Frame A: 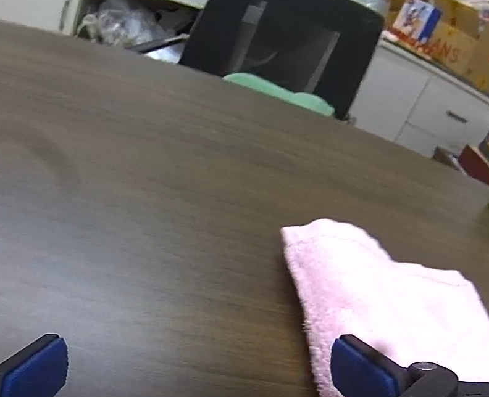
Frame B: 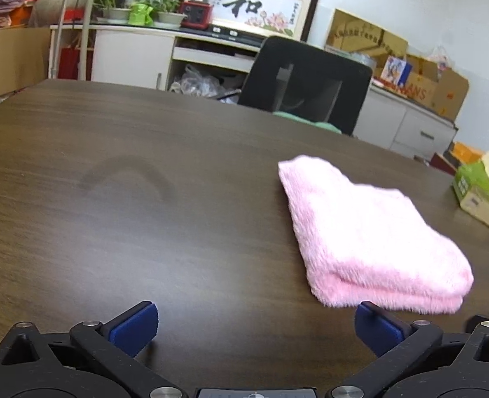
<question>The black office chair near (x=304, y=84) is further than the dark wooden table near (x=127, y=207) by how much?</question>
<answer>The distance from the camera to the black office chair near (x=304, y=84) exceeds that to the dark wooden table near (x=127, y=207) by 83.9cm.</answer>
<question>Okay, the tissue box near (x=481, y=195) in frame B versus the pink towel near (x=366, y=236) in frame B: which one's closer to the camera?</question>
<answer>Between the tissue box near (x=481, y=195) in frame B and the pink towel near (x=366, y=236) in frame B, the one closer to the camera is the pink towel.</answer>
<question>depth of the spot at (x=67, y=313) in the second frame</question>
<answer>The camera sees the spot at (x=67, y=313) in the second frame at a depth of 13.8cm.</answer>
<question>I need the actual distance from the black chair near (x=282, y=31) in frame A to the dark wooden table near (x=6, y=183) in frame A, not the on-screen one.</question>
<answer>Measured point to point, the black chair near (x=282, y=31) in frame A and the dark wooden table near (x=6, y=183) in frame A are 97.1cm apart.</answer>
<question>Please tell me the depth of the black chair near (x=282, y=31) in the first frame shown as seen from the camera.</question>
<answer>The depth of the black chair near (x=282, y=31) in the first frame shown is 109.5cm.</answer>
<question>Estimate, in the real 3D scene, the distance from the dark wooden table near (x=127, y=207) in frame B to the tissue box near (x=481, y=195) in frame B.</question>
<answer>Measured in 3D, the distance from the dark wooden table near (x=127, y=207) in frame B to the tissue box near (x=481, y=195) in frame B is 53.9cm.</answer>
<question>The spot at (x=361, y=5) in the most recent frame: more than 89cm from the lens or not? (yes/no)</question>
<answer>yes</answer>
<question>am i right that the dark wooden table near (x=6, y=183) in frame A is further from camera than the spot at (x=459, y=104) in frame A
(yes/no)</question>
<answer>no</answer>
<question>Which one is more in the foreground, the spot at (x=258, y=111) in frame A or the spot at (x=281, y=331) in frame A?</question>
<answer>Between the spot at (x=258, y=111) in frame A and the spot at (x=281, y=331) in frame A, the one that comes first in depth is the spot at (x=281, y=331) in frame A.</answer>
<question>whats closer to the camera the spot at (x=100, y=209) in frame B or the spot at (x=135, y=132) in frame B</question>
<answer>Of the spot at (x=100, y=209) in frame B and the spot at (x=135, y=132) in frame B, the lower depth value goes to the spot at (x=100, y=209) in frame B.</answer>
